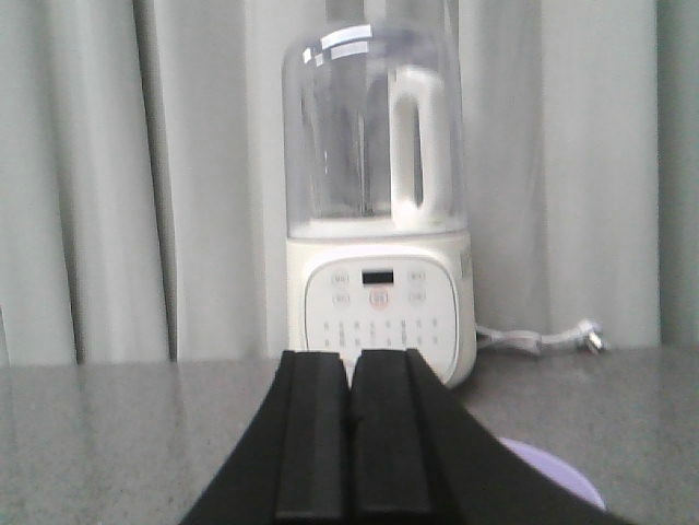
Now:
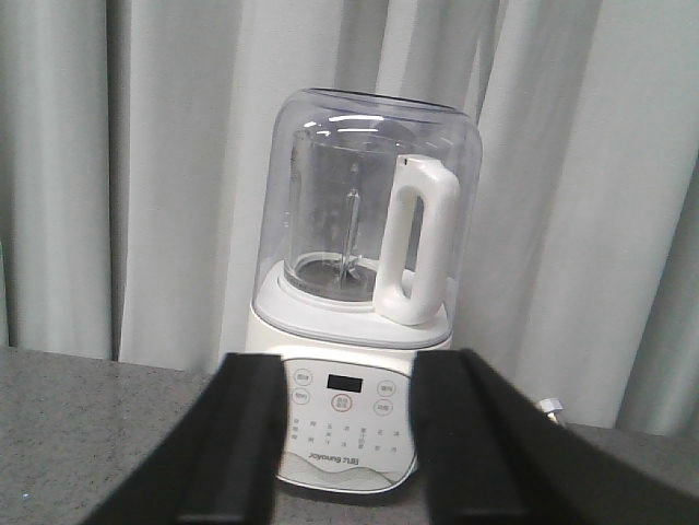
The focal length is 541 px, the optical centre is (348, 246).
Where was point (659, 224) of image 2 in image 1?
[642, 126]
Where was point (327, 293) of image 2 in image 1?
[350, 219]
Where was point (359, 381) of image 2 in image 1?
[391, 273]
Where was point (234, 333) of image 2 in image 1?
[278, 307]
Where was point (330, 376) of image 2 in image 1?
[364, 274]
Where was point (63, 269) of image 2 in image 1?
[119, 278]
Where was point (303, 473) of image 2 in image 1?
hidden
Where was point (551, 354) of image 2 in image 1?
[579, 275]
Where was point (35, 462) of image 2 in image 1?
[110, 419]
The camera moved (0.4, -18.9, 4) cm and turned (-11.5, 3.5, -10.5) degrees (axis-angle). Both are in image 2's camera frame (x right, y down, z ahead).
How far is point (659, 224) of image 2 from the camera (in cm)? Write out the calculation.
Same point in image 1: (642, 126)
Lens distortion: small
Corrected for the turn = (642, 126) rotated by (11.5, -3.5, 10.5) degrees = (643, 68)
Shift in y = 68 - 224 = -156 px
Pixels from centre = 68 - 246 = -178 px
Depth = (focal length * move down - pixels from centre * move ahead) / shift = (541 * (-18.9) - (-178) * 4) / (-156) = (-10224.9 - (-712)) / (-156) = -9512.9 / (-156) = 61.0 cm
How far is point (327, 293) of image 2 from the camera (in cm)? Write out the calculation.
Same point in image 1: (350, 219)
Lens distortion: small
Corrected for the turn = (350, 219) rotated by (11.5, -3.5, 10.5) degrees = (332, 106)
Shift in y = 106 - 293 = -187 px
Pixels from centre = 106 - 246 = -140 px
Depth = (focal length * move down - pixels from centre * move ahead) / shift = (541 * (-18.9) - (-140) * 4) / (-187) = (-10224.9 - (-560)) / (-187) = -9664.9 / (-187) = 51.7 cm
